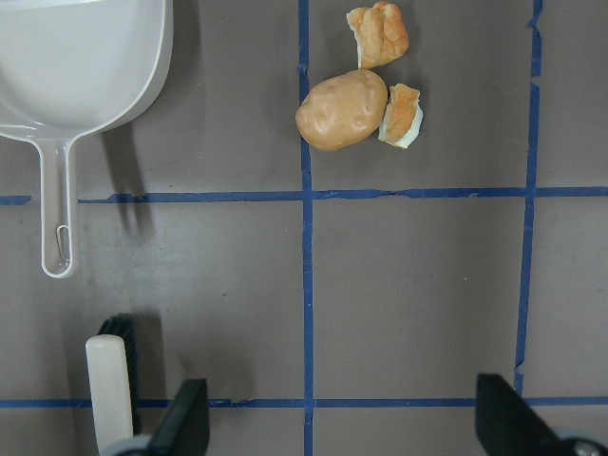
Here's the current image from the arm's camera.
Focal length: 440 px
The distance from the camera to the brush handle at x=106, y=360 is 45 centimeters.
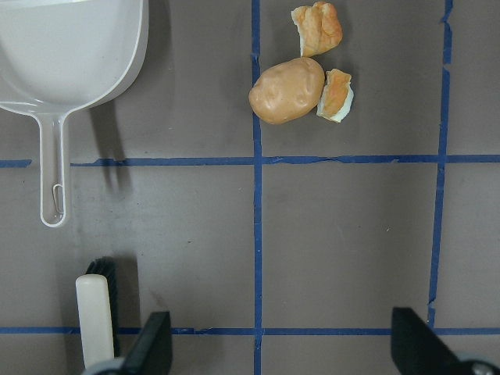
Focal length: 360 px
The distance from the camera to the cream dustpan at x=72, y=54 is 46 centimeters.
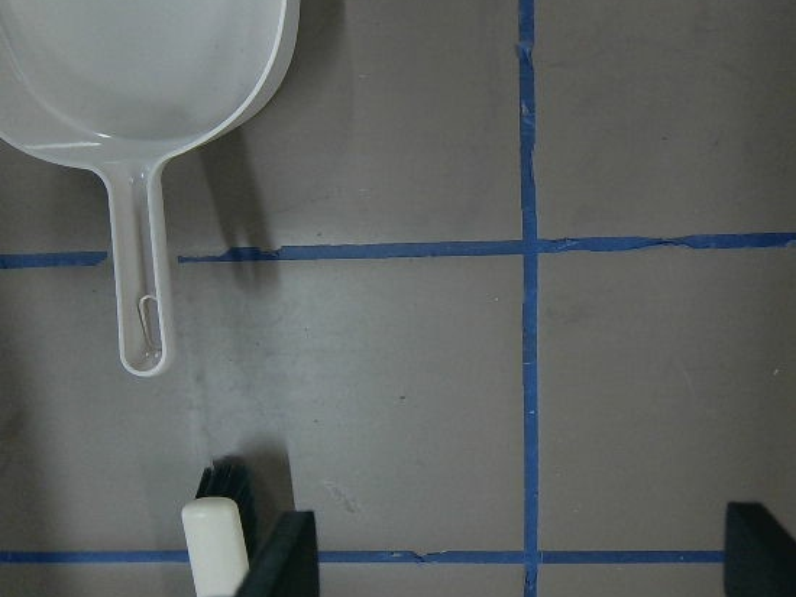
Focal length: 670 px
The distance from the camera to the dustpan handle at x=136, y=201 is 41 centimeters.
